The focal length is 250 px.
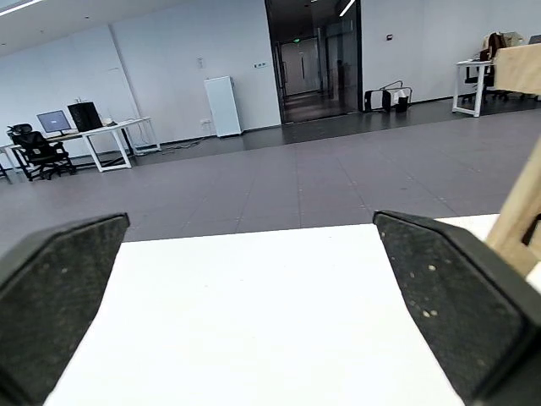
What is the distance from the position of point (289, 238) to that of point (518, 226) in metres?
0.327

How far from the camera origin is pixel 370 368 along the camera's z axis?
9.32 inches

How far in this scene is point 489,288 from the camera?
0.052 metres

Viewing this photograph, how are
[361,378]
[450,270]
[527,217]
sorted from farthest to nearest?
[361,378]
[527,217]
[450,270]

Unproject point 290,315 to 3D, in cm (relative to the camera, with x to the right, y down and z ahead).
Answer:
(2.7, 12.3, 30.8)

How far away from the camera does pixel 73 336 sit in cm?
7.0

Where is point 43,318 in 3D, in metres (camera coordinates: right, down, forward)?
(-0.054, 0.025, 0.061)

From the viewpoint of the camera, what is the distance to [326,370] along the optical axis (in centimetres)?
24.2

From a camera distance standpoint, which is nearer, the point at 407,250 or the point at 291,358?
the point at 407,250

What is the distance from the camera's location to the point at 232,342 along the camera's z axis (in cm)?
28.9

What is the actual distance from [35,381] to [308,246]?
39.4cm

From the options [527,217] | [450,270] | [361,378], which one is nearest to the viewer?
[450,270]

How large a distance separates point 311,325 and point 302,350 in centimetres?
3.3

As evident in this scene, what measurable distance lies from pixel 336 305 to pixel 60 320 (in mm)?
293

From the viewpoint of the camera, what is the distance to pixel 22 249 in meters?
0.062

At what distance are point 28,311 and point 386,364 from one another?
0.889 feet

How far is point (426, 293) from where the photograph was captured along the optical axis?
0.230ft

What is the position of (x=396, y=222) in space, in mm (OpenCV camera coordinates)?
(42, 3, 83)

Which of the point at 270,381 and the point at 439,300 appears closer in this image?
the point at 439,300

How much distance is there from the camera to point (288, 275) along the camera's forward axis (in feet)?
1.229

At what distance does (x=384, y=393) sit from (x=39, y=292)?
256mm

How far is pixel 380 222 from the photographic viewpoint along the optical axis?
0.092 meters

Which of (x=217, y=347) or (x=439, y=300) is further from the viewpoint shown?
(x=217, y=347)
